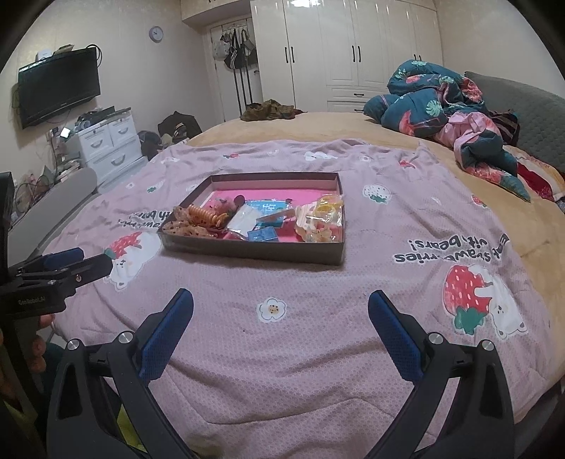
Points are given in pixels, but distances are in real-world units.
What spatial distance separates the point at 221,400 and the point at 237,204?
1.092 feet

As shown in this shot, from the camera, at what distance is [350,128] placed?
101.6 centimetres

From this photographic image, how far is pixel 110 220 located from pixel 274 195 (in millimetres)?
443

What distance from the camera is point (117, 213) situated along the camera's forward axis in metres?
0.471

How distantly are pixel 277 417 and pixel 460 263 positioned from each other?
0.316m

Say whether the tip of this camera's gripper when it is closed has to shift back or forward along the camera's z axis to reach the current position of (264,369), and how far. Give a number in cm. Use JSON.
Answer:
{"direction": "forward", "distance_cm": 4.9}

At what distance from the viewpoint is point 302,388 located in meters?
0.155

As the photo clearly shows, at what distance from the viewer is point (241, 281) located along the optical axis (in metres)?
0.280

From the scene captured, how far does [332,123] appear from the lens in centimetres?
114.4

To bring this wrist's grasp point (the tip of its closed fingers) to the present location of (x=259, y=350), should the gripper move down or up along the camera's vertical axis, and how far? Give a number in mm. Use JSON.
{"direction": "down", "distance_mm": 84}

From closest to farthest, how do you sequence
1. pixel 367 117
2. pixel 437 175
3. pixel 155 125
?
1. pixel 437 175
2. pixel 367 117
3. pixel 155 125

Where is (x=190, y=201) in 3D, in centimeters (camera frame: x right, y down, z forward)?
(-19.1, -6.4, 43.1)

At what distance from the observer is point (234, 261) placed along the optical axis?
1.027ft

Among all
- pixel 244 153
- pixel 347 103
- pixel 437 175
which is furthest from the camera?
pixel 347 103

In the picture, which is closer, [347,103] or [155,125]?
[155,125]

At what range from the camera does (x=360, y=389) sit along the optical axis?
147mm

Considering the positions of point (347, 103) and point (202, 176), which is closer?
point (202, 176)

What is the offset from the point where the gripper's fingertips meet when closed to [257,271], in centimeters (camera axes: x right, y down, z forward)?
(-3.2, 1.7, 16.4)

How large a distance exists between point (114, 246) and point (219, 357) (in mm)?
351

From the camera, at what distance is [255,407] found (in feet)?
0.475

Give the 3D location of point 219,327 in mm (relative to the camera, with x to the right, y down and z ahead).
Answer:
(-70, 109, 224)

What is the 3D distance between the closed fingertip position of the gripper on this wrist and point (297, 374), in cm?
10.4

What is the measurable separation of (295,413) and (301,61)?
2.868 m

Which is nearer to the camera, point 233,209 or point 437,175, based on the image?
point 233,209

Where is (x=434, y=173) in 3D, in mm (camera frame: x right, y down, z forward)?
(428, -163, 477)

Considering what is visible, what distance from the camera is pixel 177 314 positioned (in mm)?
90

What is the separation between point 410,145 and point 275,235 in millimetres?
801
